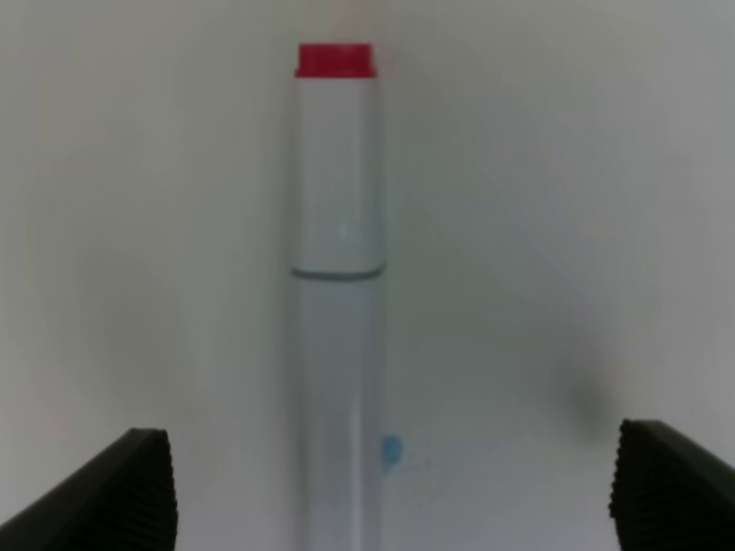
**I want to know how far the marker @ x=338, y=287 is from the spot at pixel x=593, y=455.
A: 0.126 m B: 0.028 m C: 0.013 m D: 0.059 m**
D

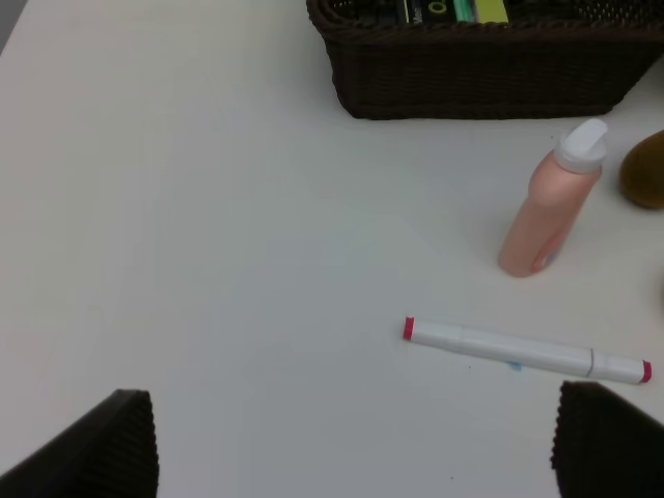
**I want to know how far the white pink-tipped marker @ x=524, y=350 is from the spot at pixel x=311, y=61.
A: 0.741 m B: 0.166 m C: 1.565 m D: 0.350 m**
D

